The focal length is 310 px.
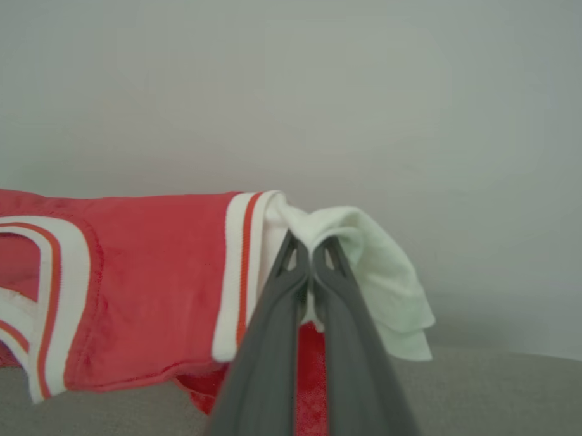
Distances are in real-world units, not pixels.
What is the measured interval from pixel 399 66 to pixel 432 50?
30 mm

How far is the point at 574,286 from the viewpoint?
382 millimetres

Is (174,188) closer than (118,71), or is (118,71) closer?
(118,71)

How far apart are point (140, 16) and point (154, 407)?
322 mm

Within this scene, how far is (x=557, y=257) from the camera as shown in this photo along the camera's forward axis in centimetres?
36.9

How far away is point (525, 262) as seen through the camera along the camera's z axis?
0.379 meters

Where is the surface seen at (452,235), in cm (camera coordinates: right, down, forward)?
(20.1, 2.1, 37.6)

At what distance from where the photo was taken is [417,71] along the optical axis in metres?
0.268

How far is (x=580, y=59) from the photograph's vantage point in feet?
0.796

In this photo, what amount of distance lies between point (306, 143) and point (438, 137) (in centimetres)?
13.5

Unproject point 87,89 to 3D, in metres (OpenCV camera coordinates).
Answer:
(-0.208, -0.131, 0.315)

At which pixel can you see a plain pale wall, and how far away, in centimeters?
[407,83], 27.6 centimeters

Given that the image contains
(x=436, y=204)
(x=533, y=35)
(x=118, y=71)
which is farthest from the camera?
(x=436, y=204)

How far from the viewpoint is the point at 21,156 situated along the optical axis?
380 mm

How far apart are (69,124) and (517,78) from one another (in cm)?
45.4

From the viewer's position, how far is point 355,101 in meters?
0.292

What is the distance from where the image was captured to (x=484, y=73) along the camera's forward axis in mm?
261

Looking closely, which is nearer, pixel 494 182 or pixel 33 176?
pixel 494 182
